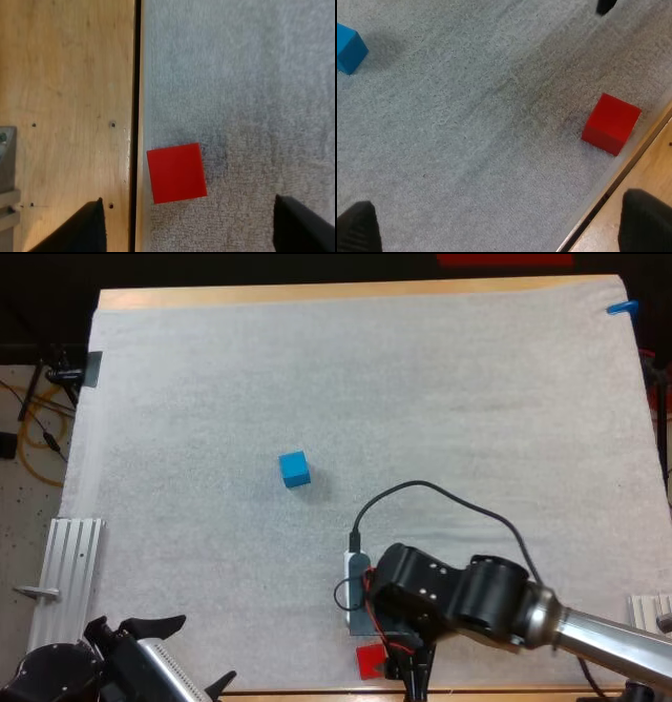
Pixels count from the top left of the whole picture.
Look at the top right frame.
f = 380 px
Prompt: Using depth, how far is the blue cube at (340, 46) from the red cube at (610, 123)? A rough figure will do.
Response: roughly 30 cm

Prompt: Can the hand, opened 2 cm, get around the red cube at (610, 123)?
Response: nope

